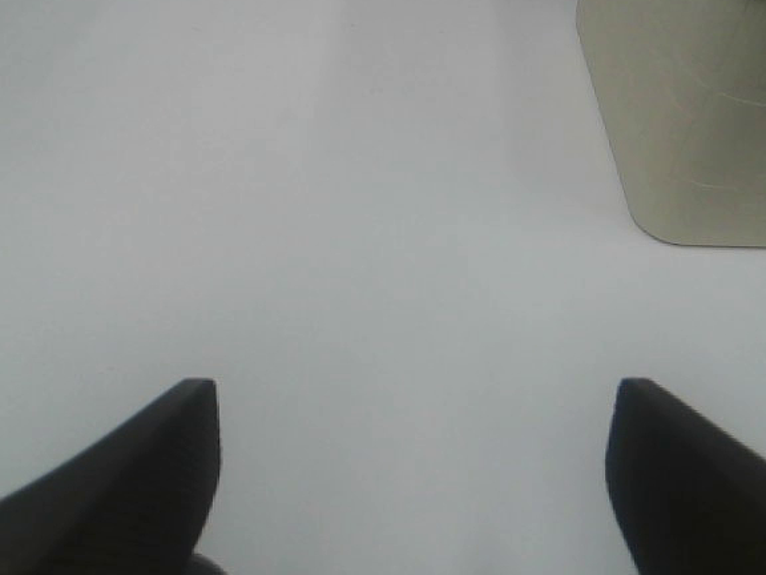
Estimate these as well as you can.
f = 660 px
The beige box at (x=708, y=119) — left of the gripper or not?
no
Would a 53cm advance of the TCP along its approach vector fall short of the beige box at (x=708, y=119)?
no
